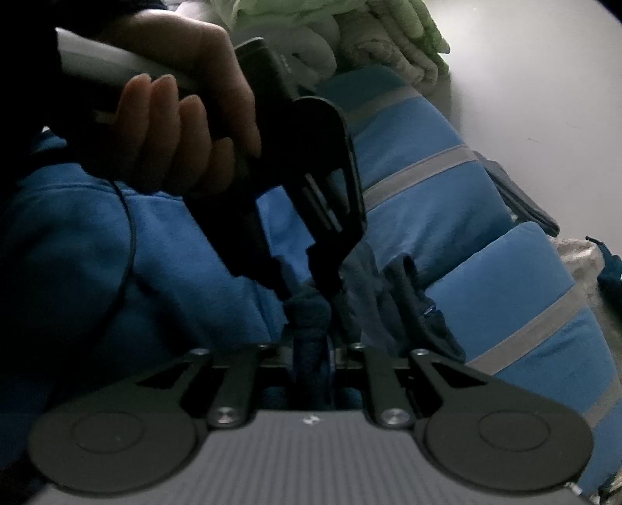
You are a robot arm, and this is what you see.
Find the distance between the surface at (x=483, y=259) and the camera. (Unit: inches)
18.0 in
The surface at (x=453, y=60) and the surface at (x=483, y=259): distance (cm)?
94.9 cm
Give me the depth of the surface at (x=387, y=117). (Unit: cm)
57.5 cm
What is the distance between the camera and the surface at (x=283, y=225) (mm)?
344 mm
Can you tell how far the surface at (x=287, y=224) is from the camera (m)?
0.349 m
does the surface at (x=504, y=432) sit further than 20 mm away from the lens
yes
